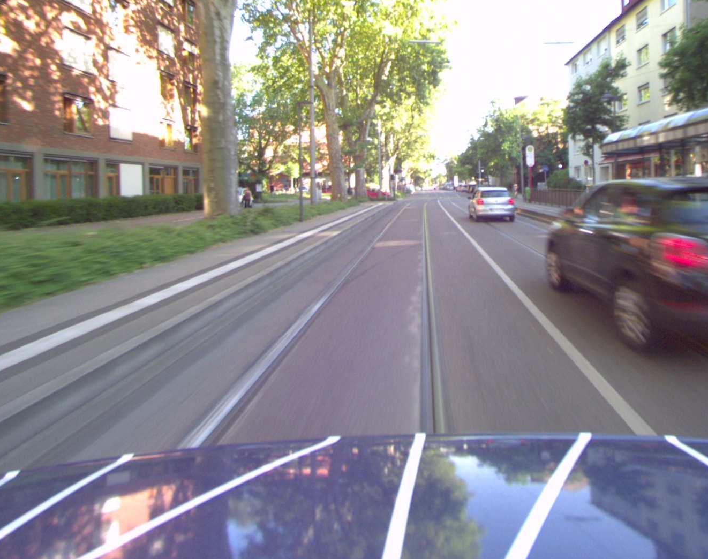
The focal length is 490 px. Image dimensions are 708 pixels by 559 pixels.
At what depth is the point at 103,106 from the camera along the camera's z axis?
25925mm

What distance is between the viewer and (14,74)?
20.5 m

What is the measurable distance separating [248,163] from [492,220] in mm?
64229

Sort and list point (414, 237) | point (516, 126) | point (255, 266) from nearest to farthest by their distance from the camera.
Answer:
point (255, 266) < point (414, 237) < point (516, 126)

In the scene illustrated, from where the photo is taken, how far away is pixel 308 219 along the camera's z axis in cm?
1971

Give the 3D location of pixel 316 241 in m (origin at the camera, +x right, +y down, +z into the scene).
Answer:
(-0.83, -1.01, 12.33)

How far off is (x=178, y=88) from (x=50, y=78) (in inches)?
453

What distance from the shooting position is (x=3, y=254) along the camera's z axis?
270 inches

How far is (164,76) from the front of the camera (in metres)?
31.3

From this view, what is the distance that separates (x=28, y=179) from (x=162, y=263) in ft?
55.7

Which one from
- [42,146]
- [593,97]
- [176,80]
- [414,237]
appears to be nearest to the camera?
[414,237]

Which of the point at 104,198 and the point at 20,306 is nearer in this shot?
the point at 20,306

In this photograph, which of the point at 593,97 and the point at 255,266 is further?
the point at 593,97

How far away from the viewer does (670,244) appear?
4092 mm

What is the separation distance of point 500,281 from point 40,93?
73.9 feet

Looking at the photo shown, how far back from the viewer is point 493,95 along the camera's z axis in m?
61.0

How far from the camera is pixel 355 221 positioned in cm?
1853

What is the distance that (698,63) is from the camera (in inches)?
604

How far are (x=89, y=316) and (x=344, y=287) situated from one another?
383cm

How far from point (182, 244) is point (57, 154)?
55.6 ft

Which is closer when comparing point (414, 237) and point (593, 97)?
point (414, 237)

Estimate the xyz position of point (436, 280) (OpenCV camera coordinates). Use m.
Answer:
(1.54, -0.02, 8.74)

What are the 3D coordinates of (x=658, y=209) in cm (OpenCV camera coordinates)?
(279, -61, 407)
